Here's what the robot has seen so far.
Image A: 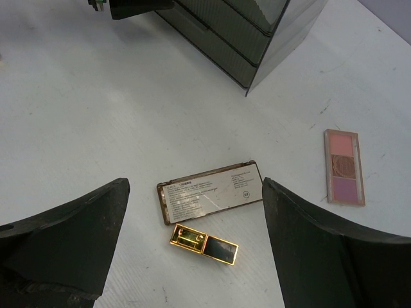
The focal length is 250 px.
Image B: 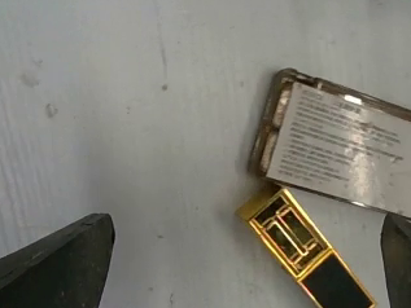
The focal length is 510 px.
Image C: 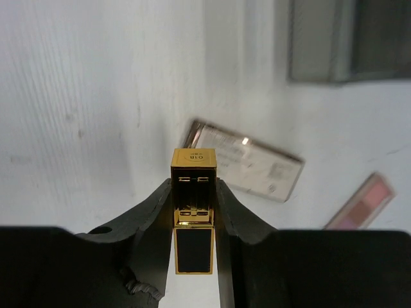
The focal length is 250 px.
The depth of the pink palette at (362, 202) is 32.8 cm.
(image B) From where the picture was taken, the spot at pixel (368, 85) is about 24.4 cm away.
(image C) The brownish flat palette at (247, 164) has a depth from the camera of 25.8 cm.
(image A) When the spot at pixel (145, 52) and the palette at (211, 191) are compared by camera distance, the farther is the spot at pixel (145, 52).
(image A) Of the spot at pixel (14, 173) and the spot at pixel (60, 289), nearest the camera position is the spot at pixel (60, 289).
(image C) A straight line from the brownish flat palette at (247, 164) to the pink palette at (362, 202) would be 18.5 cm long.
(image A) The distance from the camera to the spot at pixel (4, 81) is 33.7 cm.
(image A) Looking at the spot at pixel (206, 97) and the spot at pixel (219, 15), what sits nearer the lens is the spot at pixel (219, 15).
